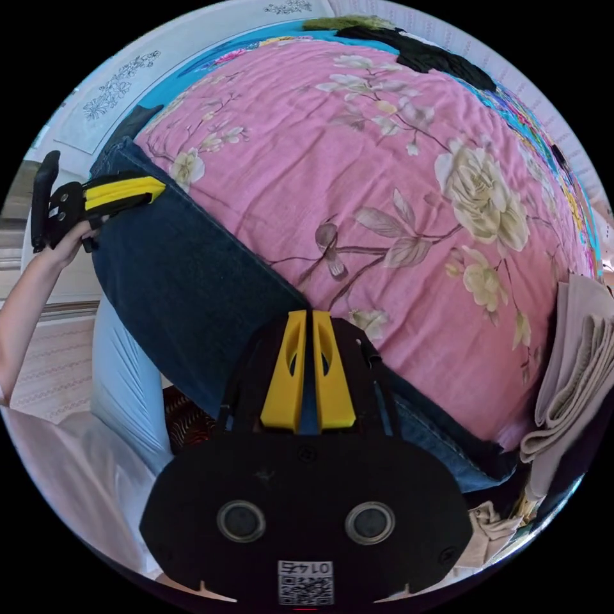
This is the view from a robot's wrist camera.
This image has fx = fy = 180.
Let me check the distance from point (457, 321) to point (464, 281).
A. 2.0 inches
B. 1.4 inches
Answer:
A
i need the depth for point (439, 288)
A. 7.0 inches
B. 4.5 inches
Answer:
A
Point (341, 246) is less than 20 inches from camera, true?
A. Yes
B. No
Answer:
A
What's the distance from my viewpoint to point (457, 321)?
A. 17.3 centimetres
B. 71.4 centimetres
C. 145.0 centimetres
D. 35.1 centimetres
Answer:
A
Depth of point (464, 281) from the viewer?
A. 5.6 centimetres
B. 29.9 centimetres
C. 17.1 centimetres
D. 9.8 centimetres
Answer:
C
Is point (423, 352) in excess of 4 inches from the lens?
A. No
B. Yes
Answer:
B
